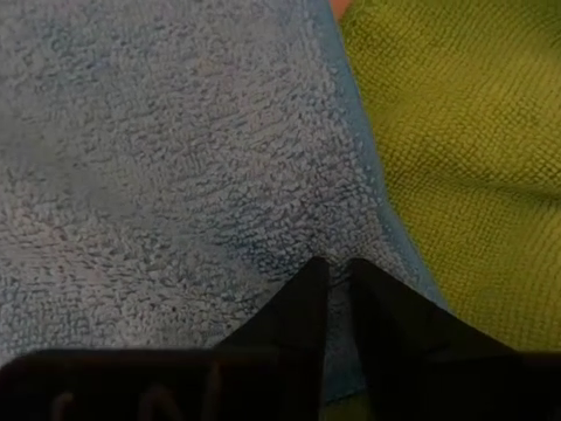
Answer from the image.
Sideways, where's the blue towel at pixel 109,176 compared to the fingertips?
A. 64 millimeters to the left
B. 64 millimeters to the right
A
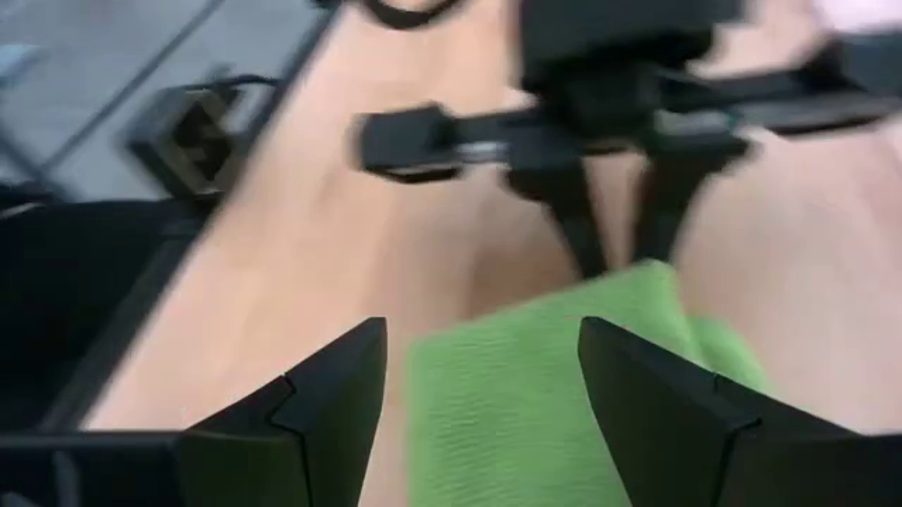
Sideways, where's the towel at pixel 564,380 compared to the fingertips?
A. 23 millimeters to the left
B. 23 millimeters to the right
B
